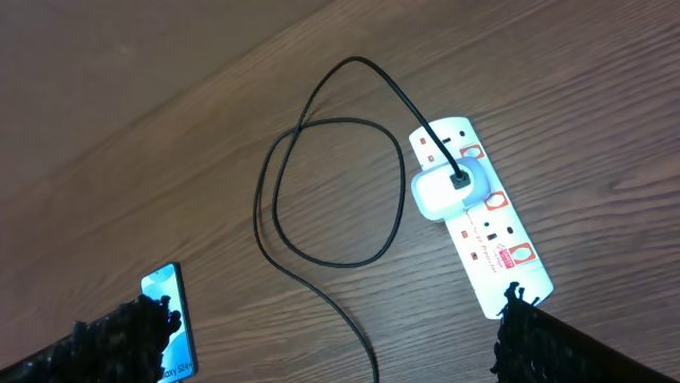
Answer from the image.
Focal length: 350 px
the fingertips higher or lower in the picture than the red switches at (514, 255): lower
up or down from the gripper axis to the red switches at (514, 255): down
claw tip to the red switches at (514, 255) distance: 277 millimetres
